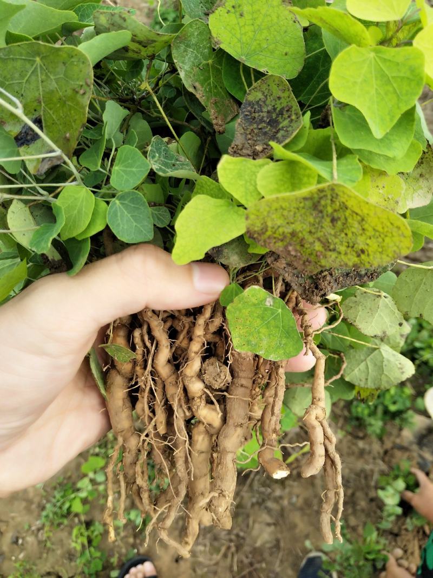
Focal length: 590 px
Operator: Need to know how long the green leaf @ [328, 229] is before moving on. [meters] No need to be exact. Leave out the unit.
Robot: 0.07
